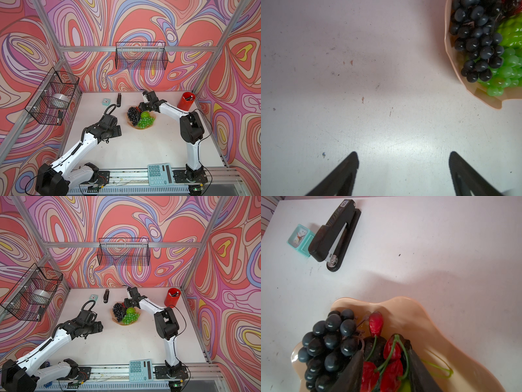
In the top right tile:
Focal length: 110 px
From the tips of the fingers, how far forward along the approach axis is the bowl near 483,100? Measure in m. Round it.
0.11 m
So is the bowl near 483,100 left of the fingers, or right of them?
right
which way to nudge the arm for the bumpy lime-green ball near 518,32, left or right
right
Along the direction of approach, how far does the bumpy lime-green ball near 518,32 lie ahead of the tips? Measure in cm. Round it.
16 cm
